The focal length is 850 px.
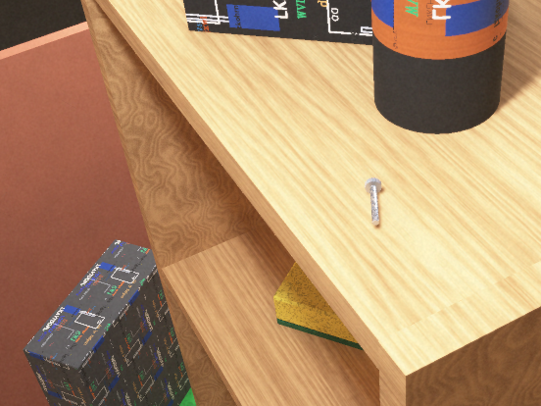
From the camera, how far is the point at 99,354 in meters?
0.83

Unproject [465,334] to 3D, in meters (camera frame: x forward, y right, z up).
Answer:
(0.297, 0.069, -0.047)

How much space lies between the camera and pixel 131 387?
0.91 metres

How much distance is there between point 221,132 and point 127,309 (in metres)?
0.50

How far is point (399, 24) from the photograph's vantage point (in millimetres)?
354

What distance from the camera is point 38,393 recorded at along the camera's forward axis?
1.42m

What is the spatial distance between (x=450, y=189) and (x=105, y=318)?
1.843 ft

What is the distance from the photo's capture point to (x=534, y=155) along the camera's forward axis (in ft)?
1.20

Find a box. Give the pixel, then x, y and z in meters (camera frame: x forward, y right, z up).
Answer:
[111, 356], at (0.854, -0.159, -0.153)

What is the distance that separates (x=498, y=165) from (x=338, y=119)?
79 millimetres

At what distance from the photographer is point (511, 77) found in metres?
0.41

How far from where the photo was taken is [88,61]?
1.13 meters

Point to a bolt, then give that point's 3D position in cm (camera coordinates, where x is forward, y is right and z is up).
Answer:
[373,189], at (35.2, 4.3, 0.6)

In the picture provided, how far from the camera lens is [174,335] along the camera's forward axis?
0.97 m

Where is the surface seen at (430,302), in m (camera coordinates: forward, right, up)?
(0.310, 0.059, -0.037)
